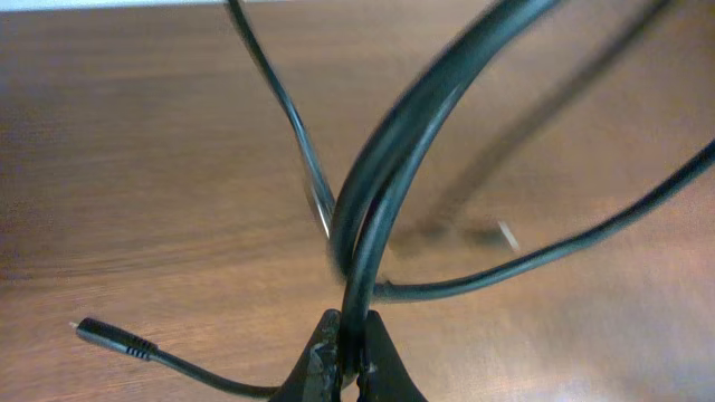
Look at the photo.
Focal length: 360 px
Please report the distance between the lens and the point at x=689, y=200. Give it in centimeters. About 45 cm.
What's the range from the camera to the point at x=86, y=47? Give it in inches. Somewhere near 19 in.
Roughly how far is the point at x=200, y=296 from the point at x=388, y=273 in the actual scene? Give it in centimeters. My estimate is 19 cm.
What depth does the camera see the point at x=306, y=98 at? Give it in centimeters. It's roughly 48 cm from the lens.
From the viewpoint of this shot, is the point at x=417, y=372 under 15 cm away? no
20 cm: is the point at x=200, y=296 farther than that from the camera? yes
